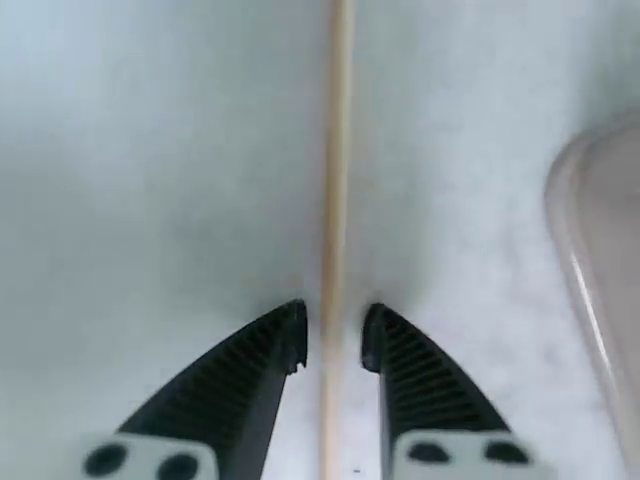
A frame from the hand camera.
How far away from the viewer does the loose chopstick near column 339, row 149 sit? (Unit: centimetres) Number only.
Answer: 12.8
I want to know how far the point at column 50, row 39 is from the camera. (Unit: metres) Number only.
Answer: 0.116
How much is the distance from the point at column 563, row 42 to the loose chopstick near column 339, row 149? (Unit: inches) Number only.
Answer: 2.8
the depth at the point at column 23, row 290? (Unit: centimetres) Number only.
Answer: 12.6
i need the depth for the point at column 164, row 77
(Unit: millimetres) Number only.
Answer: 120
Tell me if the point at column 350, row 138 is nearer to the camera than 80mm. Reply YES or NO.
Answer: NO.
